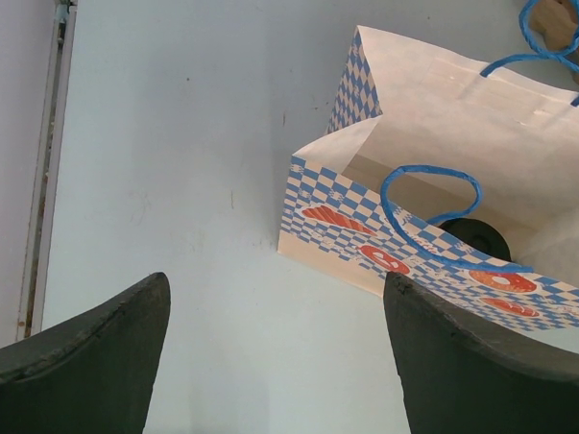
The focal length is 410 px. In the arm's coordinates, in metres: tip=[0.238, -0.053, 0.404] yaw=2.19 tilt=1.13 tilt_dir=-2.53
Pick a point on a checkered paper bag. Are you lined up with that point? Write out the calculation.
Checkered paper bag: at (570, 163)
Where the gripper would land if lowered vertically: (275, 320)
Gap right in the image: about 0.272 m
Gap up in the image: about 0.132 m
Image right, in the arm's axes = (cos(yaw), sin(yaw)) = (cos(2.19), sin(2.19)) = (-0.580, 0.814)
Image up, in the arm's axes = (-sin(yaw), cos(yaw)) = (-0.814, -0.580)
Move = gap right * image right + gap up * image up = 0.272 * (-0.580, 0.814) + 0.132 * (-0.814, -0.580) = (-0.265, 0.145) m
Target = tip + move = (0.238, -0.053) + (-0.265, 0.145) = (-0.027, 0.092) m
Length of the move = sqrt((-0.265)^2 + 0.145^2) = 0.302 m
Lined up (within 0.02 m)? 0.302 >= 0.02, so no
